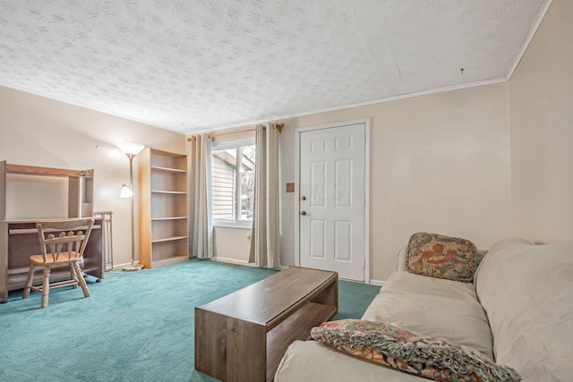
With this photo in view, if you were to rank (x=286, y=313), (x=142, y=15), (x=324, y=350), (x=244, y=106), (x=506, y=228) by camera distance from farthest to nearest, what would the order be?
1. (x=244, y=106)
2. (x=506, y=228)
3. (x=142, y=15)
4. (x=286, y=313)
5. (x=324, y=350)

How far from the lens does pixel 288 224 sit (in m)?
4.06

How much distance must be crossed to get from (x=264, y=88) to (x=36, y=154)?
2.85 m

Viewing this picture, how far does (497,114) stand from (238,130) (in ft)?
11.4

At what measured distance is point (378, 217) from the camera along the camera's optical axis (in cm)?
342

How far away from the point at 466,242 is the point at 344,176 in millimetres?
1694

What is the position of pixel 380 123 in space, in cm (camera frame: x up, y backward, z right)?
(85, -344, 119)

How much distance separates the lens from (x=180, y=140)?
16.5ft

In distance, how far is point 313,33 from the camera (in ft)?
6.77

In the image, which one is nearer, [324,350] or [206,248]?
[324,350]

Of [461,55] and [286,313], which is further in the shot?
[461,55]

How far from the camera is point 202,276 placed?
3.67 m

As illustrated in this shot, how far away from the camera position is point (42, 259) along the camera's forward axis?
2.69 meters

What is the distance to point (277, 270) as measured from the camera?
4004mm

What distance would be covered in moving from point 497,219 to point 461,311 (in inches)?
73.4

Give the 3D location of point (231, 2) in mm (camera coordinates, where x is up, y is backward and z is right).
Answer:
(1210, -1744, -353)

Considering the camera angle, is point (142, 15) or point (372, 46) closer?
point (142, 15)

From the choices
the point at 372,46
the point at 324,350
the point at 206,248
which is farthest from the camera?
the point at 206,248

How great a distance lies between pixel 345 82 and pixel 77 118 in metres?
3.49

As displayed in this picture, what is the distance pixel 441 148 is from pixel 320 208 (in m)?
1.65

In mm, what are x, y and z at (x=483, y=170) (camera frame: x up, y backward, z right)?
(219, -2893, 2088)

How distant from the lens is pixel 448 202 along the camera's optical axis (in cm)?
305

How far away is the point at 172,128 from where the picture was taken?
15.7 ft
